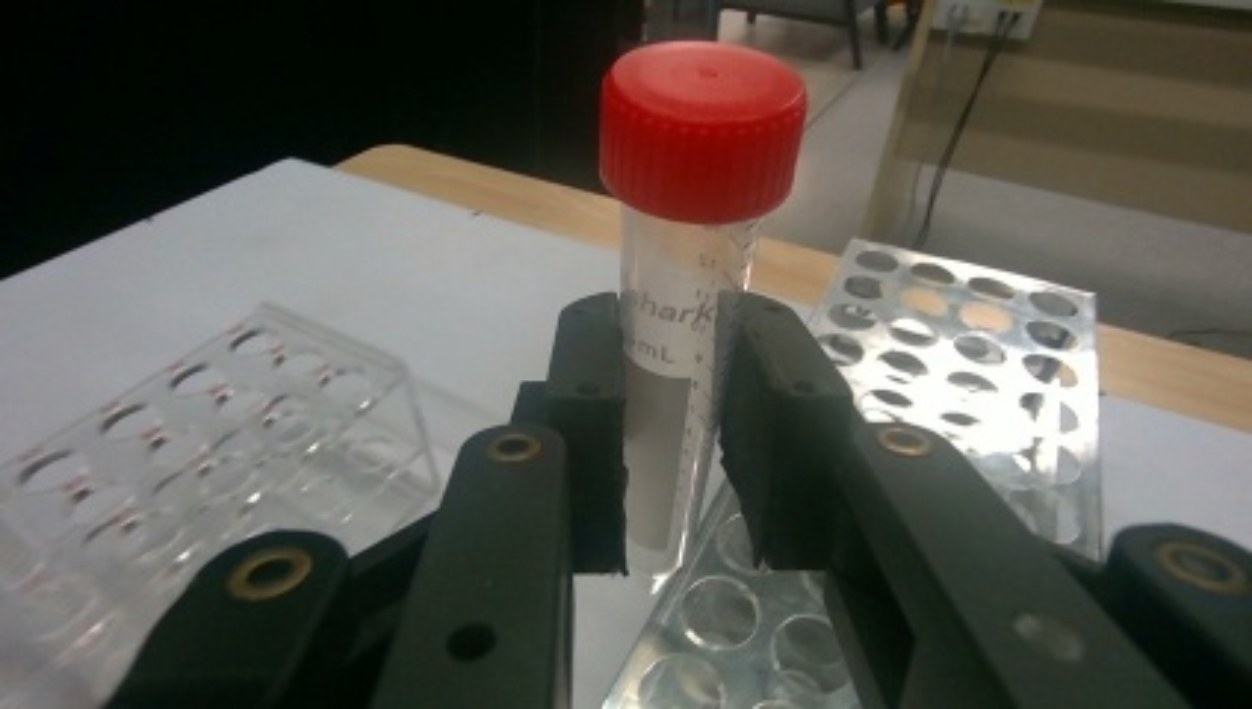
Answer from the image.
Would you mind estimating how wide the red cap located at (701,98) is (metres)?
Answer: 0.019 meters
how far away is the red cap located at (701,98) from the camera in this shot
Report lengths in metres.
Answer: 0.059 meters
